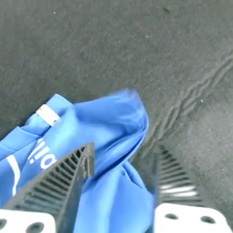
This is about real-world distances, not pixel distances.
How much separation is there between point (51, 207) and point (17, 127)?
15.5cm

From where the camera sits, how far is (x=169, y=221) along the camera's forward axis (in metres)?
0.074

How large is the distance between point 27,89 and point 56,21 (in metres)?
0.095

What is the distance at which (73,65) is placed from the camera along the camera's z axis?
0.809ft

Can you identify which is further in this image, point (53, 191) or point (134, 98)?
point (134, 98)

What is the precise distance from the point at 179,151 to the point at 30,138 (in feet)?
0.445

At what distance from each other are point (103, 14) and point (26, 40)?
0.331 ft

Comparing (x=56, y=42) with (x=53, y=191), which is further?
(x=56, y=42)

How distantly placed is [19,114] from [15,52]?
84 mm

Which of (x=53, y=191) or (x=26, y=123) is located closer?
(x=53, y=191)

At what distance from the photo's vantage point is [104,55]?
24.3cm

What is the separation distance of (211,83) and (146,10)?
4.48 inches

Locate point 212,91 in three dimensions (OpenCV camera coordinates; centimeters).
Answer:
(8.9, -2.3, 20.8)

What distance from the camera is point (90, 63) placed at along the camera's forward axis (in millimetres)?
243

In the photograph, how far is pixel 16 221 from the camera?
0.230 ft

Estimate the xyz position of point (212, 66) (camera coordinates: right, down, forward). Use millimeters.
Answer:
(93, -48, 216)

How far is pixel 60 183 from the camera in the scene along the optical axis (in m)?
0.095

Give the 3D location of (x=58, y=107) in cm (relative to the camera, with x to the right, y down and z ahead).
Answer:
(-6.0, -0.9, 22.4)

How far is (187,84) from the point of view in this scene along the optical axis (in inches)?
8.43

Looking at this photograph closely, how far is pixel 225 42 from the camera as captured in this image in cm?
22.2

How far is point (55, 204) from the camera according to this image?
0.083 meters
